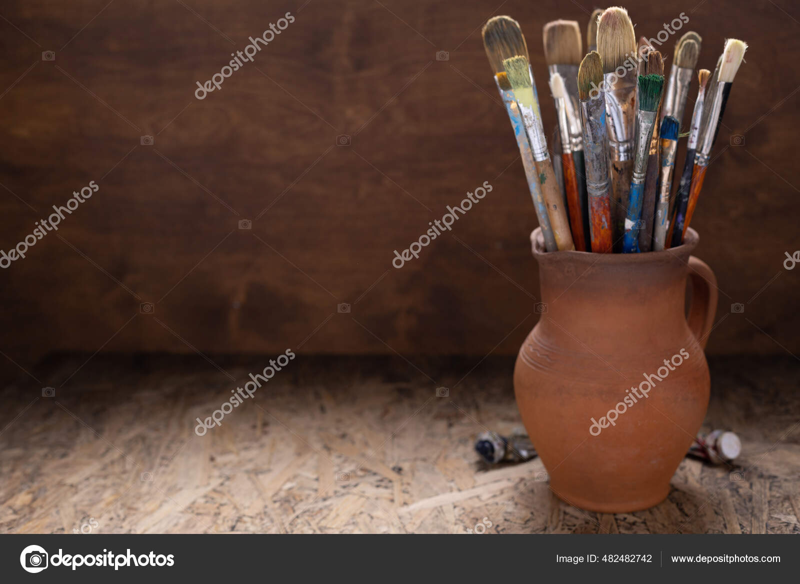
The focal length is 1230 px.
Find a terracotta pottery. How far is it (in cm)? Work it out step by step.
Location: (617, 373)
Edge pixels: (598, 509), (631, 254)
Size in pixels = √((631 - 598)² + (509 - 254)²) = 257 px
Actual size ≈ 18.4 cm
Distance from the camera = focal length · actual size / size in pixels = 1230 · 18.4 / 257 = 88.1 cm
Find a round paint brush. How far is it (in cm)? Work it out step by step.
Location: (618, 104)
Edge pixels: (617, 6), (620, 240)
Size in pixels = √((620 - 617)² + (240 - 6)²) = 234 px
Actual size ≈ 16.1 cm
Distance from the camera = focal length · actual size / size in pixels = 1230 · 16.1 / 234 = 84.6 cm
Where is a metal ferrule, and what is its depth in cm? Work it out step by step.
Location: (595, 146)
Edge pixels: (593, 99), (598, 196)
Size in pixels = √((598 - 593)² + (196 - 99)²) = 97 px
Actual size ≈ 6.6 cm
Distance from the camera = focal length · actual size / size in pixels = 1230 · 6.6 / 97 = 83.7 cm
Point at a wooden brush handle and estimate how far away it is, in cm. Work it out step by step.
Location: (574, 200)
Edge pixels: (566, 152), (581, 250)
Size in pixels = √((581 - 566)² + (250 - 152)²) = 99 px
Actual size ≈ 7.2 cm
Distance from the camera = focal length · actual size / size in pixels = 1230 · 7.2 / 99 = 89.5 cm
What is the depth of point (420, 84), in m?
1.16
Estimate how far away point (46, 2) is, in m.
1.17
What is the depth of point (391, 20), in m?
1.15
